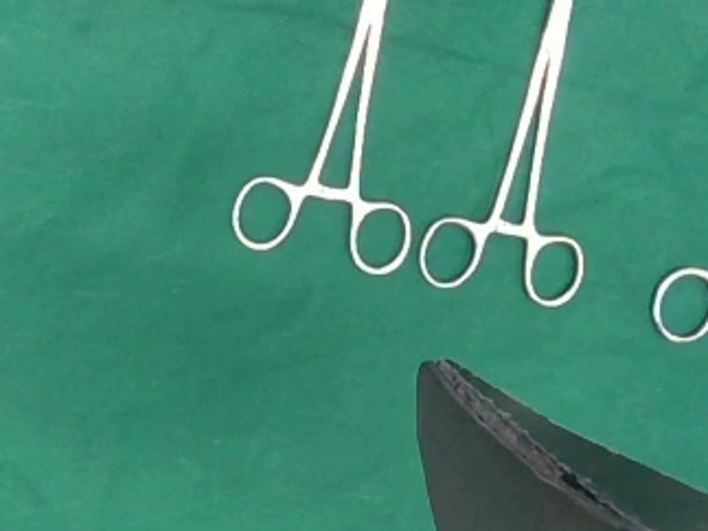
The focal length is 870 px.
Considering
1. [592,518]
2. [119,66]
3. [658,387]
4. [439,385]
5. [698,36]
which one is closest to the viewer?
[592,518]

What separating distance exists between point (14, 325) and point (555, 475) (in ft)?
0.899

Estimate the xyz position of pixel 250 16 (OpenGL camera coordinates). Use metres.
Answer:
(-0.039, 0.093, -0.320)

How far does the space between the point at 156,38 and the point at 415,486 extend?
20.9 centimetres

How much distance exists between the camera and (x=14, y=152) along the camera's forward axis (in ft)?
1.022

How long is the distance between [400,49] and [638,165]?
106 millimetres

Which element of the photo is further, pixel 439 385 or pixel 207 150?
pixel 207 150

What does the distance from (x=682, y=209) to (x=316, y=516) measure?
0.193m

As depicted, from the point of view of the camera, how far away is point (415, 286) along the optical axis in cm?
35.1

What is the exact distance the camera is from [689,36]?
13.90 inches

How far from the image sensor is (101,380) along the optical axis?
334mm

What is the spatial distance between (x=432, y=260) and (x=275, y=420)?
0.296 feet

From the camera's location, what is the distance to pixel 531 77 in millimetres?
344

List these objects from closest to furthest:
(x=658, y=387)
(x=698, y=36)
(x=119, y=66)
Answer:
1. (x=119, y=66)
2. (x=698, y=36)
3. (x=658, y=387)

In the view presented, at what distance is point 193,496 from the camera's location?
35.0 centimetres

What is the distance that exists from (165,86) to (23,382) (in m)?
0.129

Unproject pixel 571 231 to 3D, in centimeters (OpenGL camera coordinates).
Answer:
(8.4, 1.3, -35.9)

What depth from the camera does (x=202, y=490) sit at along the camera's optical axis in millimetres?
350

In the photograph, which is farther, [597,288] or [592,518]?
[597,288]

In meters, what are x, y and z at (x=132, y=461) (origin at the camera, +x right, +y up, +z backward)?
(-0.090, -0.080, -0.342)

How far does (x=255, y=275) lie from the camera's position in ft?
1.109

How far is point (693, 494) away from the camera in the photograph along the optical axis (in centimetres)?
9.3

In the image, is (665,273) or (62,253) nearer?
(62,253)
